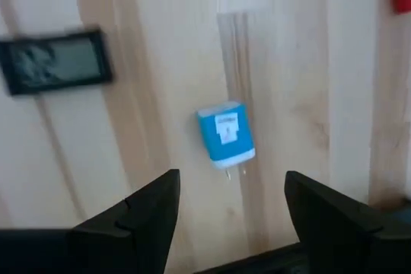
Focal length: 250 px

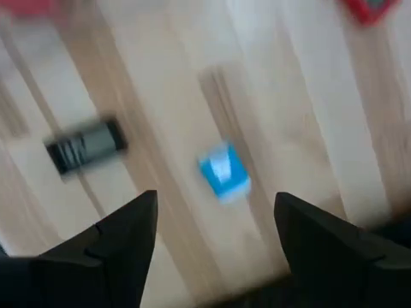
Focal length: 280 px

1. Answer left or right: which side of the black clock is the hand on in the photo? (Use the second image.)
Right
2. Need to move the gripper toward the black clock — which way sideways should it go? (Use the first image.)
Left
